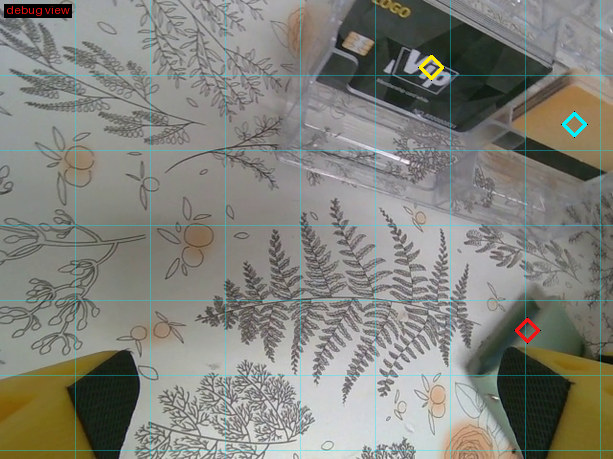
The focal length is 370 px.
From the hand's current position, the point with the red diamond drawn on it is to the right.
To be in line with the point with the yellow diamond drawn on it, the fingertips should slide 5.1 cm right.
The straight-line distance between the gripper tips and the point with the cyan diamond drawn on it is 18.4 cm.
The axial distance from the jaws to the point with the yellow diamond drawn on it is 10.7 cm.
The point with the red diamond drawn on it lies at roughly 22.5 cm from the camera.
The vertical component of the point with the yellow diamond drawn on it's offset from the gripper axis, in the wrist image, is 6.5 cm up.
